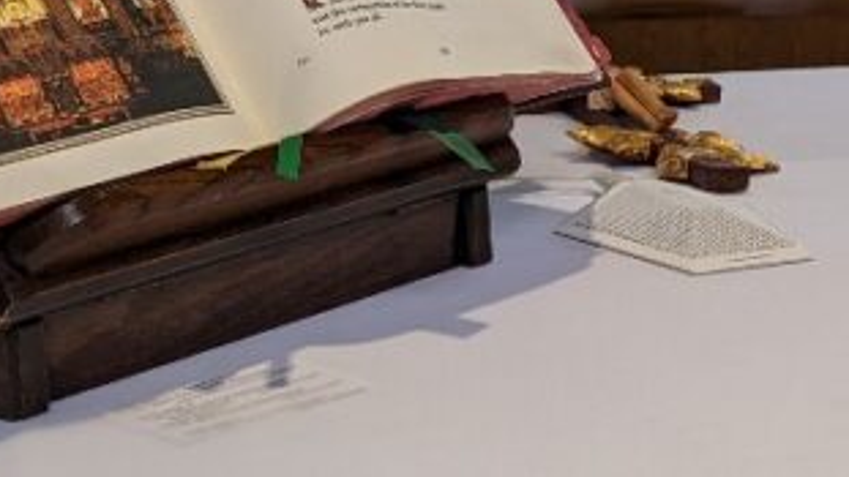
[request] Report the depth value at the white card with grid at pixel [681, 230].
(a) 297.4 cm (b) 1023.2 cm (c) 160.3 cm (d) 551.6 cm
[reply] c
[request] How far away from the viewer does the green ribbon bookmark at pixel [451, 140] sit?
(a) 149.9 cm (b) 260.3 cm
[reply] a
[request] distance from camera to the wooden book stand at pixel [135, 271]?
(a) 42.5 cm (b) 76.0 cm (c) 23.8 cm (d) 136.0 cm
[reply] d
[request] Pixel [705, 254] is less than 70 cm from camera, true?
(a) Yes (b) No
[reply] b
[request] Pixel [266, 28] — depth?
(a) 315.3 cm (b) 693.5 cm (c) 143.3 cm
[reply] c
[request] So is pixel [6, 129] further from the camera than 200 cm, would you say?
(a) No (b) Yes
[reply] a
